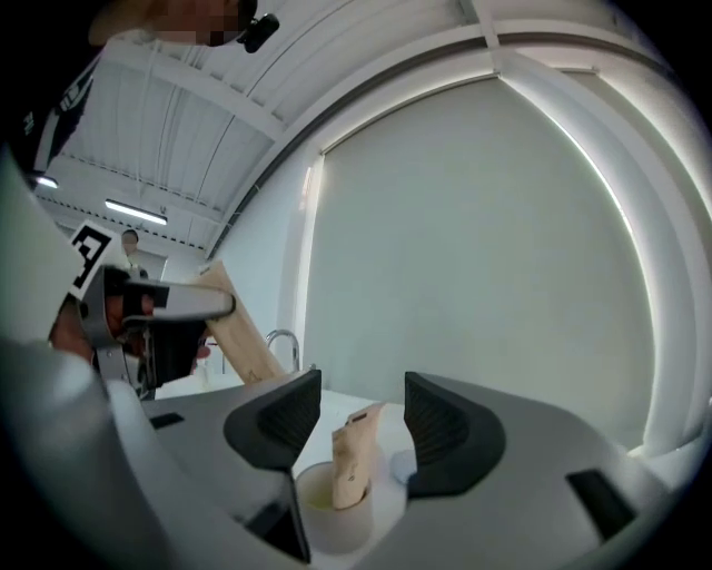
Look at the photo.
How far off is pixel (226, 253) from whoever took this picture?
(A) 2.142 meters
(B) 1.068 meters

A

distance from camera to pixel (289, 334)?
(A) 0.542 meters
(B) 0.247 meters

A

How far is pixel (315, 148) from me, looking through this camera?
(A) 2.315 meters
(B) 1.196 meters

B

